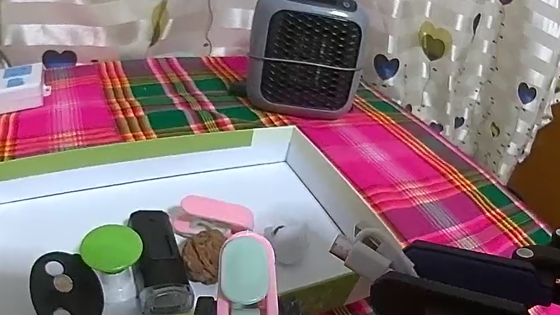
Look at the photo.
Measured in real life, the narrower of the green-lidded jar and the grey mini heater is the green-lidded jar.
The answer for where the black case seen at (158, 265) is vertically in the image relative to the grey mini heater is down.
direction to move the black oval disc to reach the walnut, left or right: right
